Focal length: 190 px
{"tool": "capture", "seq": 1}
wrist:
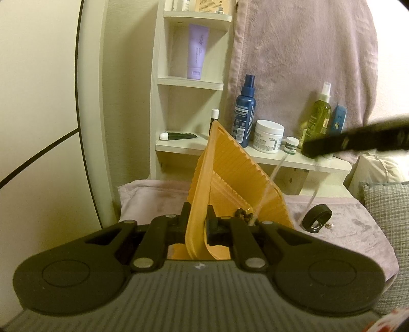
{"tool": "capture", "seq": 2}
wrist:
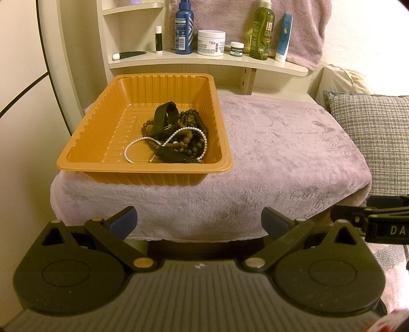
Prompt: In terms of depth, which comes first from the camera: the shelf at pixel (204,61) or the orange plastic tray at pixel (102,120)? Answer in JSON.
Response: {"value": "orange plastic tray"}

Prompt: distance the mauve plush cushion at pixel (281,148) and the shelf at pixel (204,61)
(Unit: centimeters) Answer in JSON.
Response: {"value_cm": 24.3}

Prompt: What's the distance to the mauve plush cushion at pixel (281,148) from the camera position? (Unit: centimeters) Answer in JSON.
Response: {"value_cm": 31.6}

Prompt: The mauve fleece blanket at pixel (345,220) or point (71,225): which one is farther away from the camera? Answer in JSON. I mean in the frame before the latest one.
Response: {"value": "point (71,225)"}

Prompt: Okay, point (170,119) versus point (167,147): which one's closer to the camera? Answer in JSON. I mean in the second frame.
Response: {"value": "point (167,147)"}

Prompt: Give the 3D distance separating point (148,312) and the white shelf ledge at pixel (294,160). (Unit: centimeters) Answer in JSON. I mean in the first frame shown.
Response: {"value_cm": 40.4}

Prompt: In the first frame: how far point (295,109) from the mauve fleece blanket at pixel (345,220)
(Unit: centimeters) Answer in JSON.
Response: {"value_cm": 29.5}

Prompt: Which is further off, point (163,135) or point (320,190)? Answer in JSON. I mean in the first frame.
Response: {"value": "point (320,190)"}

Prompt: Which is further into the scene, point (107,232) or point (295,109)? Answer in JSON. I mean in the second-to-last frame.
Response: {"value": "point (295,109)"}

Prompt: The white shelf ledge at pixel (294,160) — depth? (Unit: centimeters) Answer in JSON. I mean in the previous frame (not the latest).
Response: {"value_cm": 37.4}

